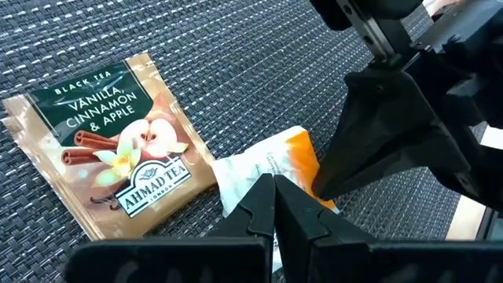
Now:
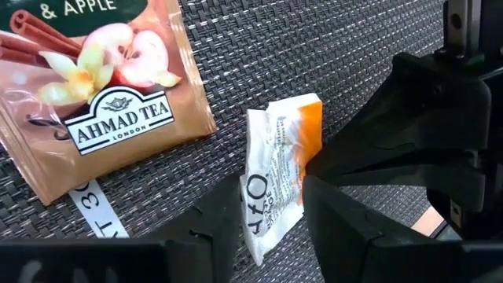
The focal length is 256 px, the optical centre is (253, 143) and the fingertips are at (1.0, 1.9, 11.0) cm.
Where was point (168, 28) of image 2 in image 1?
[171, 113]
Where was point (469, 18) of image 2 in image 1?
[375, 35]
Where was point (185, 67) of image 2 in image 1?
[189, 136]
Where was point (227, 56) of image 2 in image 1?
[217, 120]
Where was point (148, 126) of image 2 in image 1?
[174, 184]
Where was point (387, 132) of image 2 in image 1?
[362, 132]
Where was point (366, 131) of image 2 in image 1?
[347, 139]
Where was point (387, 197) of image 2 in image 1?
[407, 197]
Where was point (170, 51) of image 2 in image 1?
[176, 128]
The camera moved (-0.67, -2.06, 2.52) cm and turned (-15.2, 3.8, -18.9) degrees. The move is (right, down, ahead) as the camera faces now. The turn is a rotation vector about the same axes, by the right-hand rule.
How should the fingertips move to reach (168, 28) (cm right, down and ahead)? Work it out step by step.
Same point in image 1: (171, 113)
Lens distortion: small
Without the rotation = (171, 113) rotated by (15.2, -3.8, 18.9) degrees = (172, 8)
Disparity in y = 8 − 28 = -20 px
Pixels from centre = 8 − 143 = -135 px
Depth = (focal length × move down − pixels from centre × move ahead) ÷ disparity = (256 × (-2.06) − (-135) × 2.52) ÷ (-20) = (-527.36 − (-340.2)) ÷ (-20) = -187.16 ÷ (-20) = 9.4 cm
Right of the camera = (x − centre x) × depth ÷ focal length = (168 − 253) × 9.4 ÷ 256 = -3.1 cm
Down from the camera = (y − centre y) × depth ÷ focal length = (28 − 143) × 9.4 ÷ 256 = -4.2 cm
From the fingertips = (right, down, depth) − fingertips = (-3.1, -4.2, 9.4) − (1.0, 1.9, 11.0) = (-4.1, -6.1, -1.6) cm
Would closing now pinch that exact spot? no
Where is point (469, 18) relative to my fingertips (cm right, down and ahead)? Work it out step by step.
Same point in image 1: (375, 35)
Lens distortion: small
Without the rotation = (375, 35) rotated by (15.2, -3.8, 18.9) degrees = (413, 1)
Disparity in x = 413 − 469 = -56 px
Pixels from centre = 413 − 253 = 160 px
Depth = (focal length × move right − pixels from centre × move ahead) ÷ disparity = (256 × (-0.67) − 160 × 2.52) ÷ (-56) = (-171.52 − 403.2) ÷ (-56) = -574.72 ÷ (-56) = 10.3 cm
Right of the camera = (x − centre x) × depth ÷ focal length = (469 − 253) × 10.3 ÷ 256 = 8.7 cm
Down from the camera = (y − centre y) × depth ÷ focal length = (18 − 143) × 10.3 ÷ 256 = -5.0 cm
From the fingertips = (right, down, depth) − fingertips = (8.7, -5.0, 10.3) − (1.0, 1.9, 11.0) = (7.7, -6.9, -0.7) cm
Would closing now pinch that exact spot? no
